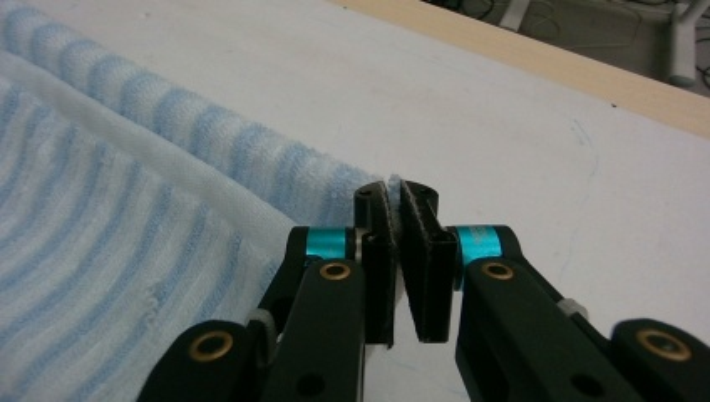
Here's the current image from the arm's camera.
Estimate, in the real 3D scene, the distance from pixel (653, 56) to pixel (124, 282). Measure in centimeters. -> About 176.1 centimeters
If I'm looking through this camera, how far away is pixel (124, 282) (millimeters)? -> About 154 millimeters
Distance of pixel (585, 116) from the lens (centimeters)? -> About 21.9 centimeters
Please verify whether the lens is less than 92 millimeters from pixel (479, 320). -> Yep
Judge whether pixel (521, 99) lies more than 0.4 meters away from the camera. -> Nope
